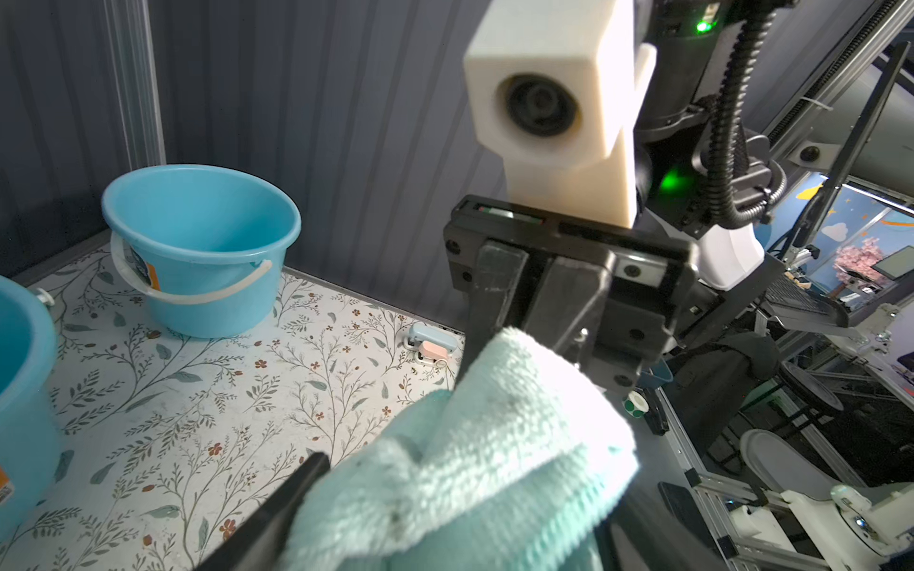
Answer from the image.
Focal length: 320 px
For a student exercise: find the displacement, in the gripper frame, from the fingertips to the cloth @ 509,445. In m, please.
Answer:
0.011 m right; 0.031 m up; 0.018 m back
